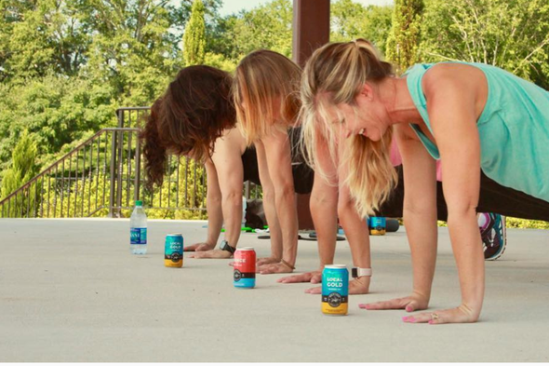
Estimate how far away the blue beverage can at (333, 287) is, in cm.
240.6
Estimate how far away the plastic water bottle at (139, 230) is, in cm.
458.6
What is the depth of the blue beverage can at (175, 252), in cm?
376.2
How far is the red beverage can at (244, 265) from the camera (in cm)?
304.9
